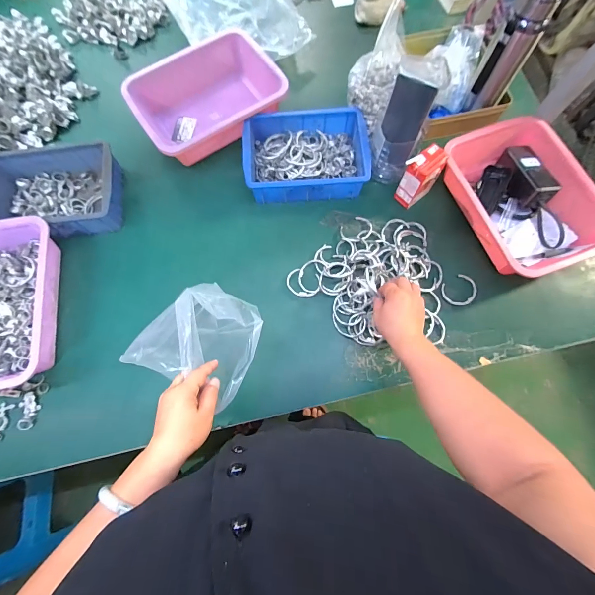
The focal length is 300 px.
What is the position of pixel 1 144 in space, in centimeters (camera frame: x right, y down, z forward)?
(-63.4, -32.9, 64.9)

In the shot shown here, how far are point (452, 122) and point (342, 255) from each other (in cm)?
37.0

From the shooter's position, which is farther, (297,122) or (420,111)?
(297,122)

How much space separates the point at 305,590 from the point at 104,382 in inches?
22.24

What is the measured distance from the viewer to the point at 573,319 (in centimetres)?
56.9

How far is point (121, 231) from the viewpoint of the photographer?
24.72 inches

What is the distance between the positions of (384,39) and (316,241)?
39.4cm

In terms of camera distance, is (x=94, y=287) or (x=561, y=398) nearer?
(x=94, y=287)

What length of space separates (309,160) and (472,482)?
56.6cm

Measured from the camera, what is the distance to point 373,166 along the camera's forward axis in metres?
0.636

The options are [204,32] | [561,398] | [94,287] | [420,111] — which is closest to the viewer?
[420,111]

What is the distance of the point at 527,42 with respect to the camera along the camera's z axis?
53.0cm

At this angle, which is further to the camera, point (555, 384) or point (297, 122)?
point (555, 384)

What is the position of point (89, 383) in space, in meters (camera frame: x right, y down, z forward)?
(-0.384, 0.159, 0.561)

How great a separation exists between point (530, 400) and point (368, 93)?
1323mm

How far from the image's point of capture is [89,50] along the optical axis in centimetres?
75.9

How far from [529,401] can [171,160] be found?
1.542 meters

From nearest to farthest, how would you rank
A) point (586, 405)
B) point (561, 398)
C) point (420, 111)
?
point (420, 111) < point (561, 398) < point (586, 405)

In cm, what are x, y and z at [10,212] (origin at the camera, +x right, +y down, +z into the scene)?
(-57.9, -17.1, 61.0)

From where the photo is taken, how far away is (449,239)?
0.616 metres

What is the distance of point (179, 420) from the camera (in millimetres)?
343

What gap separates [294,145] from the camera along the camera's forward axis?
0.613 m

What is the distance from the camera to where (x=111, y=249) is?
61.0 centimetres
